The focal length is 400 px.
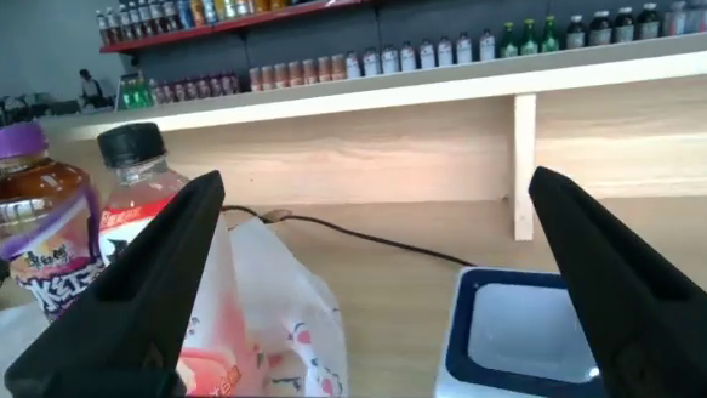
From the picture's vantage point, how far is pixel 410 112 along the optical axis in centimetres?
50.9

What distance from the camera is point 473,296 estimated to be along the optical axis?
0.269 meters

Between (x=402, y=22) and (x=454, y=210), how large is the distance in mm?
1601

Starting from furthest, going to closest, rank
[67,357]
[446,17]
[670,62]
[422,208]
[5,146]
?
[446,17] → [422,208] → [670,62] → [5,146] → [67,357]

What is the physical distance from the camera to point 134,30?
1.828 meters

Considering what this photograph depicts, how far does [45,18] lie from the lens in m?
2.538

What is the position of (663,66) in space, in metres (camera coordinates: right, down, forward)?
(0.258, -0.110, 0.329)

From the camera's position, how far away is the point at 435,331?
13.06 inches

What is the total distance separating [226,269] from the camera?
0.782 ft

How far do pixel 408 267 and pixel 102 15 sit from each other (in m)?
2.034

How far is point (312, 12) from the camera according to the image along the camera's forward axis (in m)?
1.923

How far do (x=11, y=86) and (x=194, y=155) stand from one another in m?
3.193

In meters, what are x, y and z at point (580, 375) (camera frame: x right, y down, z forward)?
(0.120, 0.094, 0.210)

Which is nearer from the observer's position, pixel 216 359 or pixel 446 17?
pixel 216 359

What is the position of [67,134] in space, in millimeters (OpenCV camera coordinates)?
(-414, -94, 574)

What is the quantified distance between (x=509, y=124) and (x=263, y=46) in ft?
6.046

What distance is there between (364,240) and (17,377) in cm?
43.4

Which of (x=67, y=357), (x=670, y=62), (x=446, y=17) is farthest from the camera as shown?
(x=446, y=17)

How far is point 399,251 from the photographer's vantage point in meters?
0.454

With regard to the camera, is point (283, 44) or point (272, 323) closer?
point (272, 323)

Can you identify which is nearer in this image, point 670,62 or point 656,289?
point 656,289

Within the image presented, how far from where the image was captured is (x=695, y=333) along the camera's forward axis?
0.069 metres

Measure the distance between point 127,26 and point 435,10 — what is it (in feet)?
4.645
